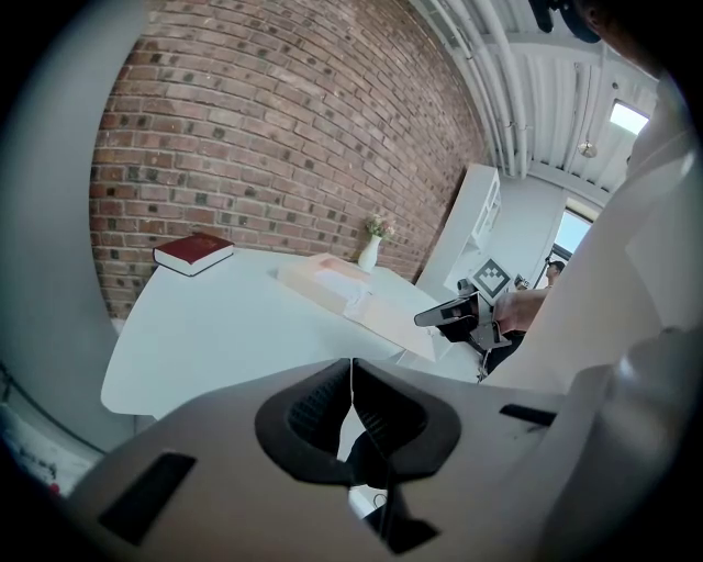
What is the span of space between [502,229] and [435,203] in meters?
1.546

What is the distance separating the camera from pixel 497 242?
6.427 feet

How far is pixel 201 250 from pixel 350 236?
2.429ft

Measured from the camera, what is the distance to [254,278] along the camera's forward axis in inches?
19.15

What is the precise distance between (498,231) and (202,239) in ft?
10.088

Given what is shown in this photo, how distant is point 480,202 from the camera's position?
1226 millimetres

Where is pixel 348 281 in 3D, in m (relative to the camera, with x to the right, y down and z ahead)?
(-0.025, 0.008, 0.737)

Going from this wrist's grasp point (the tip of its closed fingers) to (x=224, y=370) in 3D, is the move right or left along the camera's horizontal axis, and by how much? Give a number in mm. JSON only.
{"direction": "left", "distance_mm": 221}

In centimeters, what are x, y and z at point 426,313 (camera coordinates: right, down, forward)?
(14.6, 6.8, 31.9)

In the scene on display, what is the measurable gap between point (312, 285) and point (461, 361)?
2260mm

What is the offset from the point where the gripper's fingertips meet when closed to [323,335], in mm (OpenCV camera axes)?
(-83, 81, 278)

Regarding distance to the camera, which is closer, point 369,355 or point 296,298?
point 369,355

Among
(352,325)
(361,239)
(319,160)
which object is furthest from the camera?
(361,239)

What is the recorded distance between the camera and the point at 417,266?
65.35 inches

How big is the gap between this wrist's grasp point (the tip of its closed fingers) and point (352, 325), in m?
0.365

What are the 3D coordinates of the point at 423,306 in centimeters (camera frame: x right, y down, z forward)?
(35.8, 14.1, 82.6)

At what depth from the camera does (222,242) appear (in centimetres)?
50.9

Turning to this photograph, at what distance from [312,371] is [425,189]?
4.703 feet

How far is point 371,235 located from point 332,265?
0.423 m

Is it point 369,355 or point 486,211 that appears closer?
point 369,355

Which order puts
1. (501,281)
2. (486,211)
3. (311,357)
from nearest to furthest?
1. (501,281)
2. (311,357)
3. (486,211)

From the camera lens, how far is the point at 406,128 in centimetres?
78.8

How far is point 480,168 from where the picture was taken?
3.929 ft

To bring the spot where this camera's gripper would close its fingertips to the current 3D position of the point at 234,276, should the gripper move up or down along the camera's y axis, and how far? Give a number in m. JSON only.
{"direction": "up", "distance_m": 0.064}

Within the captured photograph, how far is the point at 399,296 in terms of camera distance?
2.713ft

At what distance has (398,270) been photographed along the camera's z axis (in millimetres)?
1464

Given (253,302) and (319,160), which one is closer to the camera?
(253,302)
